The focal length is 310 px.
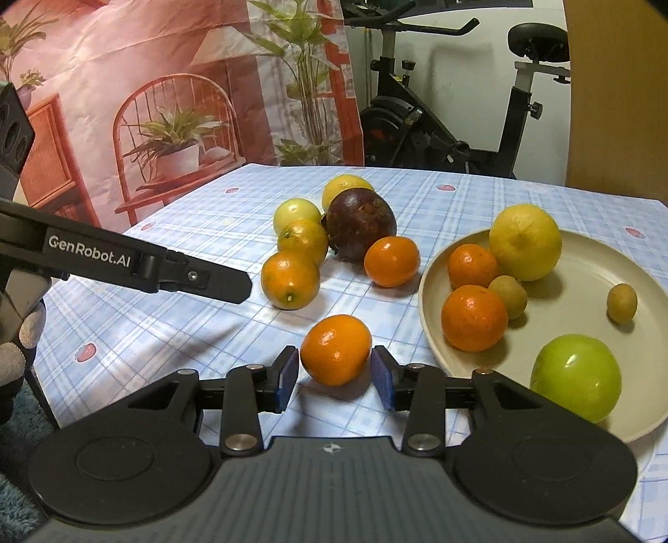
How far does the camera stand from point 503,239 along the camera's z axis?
183mm

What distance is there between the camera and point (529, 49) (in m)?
0.549

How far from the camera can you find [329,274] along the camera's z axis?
25.9cm

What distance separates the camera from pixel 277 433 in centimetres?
14.4

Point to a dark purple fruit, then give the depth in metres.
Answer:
(360, 223), 0.234 metres

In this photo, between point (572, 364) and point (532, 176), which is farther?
point (532, 176)

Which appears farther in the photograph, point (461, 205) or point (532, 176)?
point (532, 176)

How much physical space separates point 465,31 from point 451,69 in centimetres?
22.9

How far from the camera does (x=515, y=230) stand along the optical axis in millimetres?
175

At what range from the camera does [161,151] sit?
0.805 m

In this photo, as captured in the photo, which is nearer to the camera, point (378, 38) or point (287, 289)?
point (287, 289)

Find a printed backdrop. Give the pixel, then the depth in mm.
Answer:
(125, 104), 665 mm

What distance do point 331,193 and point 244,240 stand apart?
0.115m

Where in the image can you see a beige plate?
(651, 292)

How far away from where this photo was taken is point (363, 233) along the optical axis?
235mm

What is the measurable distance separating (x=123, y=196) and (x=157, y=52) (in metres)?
0.461

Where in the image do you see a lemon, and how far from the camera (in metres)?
[525,242], 0.171 metres

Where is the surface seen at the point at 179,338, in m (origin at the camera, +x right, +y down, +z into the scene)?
(-0.117, 0.048, 0.216)

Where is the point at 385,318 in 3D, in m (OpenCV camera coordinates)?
(0.036, 0.029, 0.206)

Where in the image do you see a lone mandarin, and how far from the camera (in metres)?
[336,350], 0.134 metres

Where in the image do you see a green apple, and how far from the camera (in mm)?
(575, 378), 92 mm

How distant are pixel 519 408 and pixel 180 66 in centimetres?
106.4

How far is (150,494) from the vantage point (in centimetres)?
3.7
